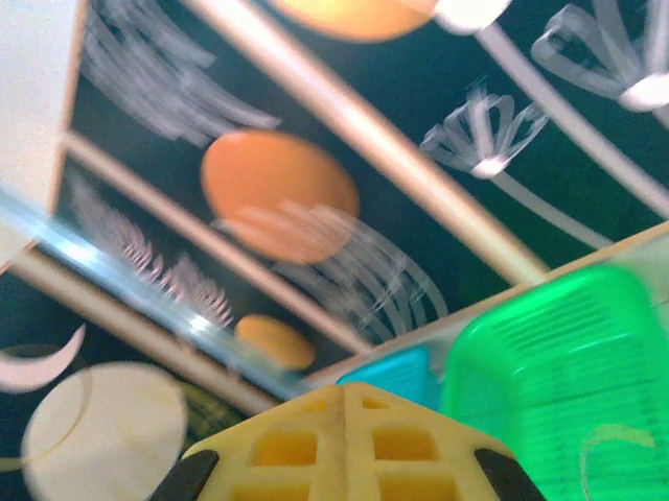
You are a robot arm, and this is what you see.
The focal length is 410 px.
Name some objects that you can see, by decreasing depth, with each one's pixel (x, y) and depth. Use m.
blue plastic container: [407, 375]; 0.683 m
green plastic basket: [571, 373]; 0.525 m

